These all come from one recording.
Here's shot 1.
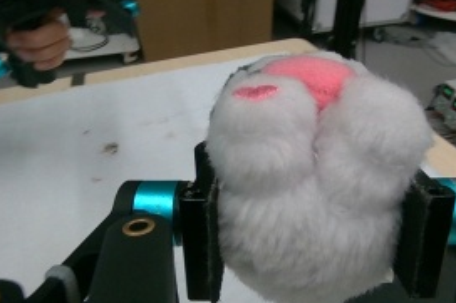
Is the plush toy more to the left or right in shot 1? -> right
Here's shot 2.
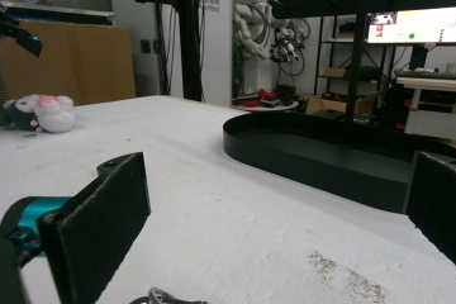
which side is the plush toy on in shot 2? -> left
